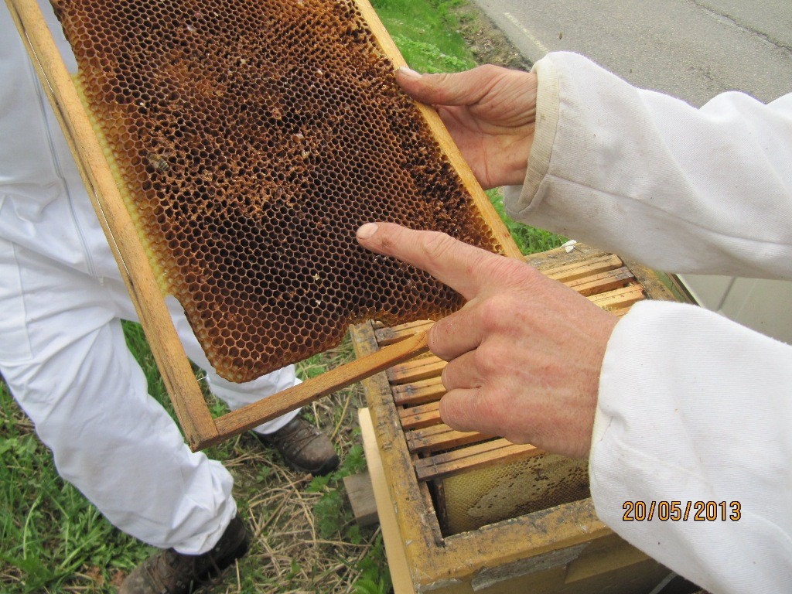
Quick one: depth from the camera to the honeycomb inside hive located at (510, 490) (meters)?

Approx. 0.742 meters

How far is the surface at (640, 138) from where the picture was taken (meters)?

Approx. 0.613 meters

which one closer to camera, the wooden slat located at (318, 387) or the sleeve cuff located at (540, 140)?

The wooden slat

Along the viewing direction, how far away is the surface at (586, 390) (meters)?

Approx. 0.500 meters

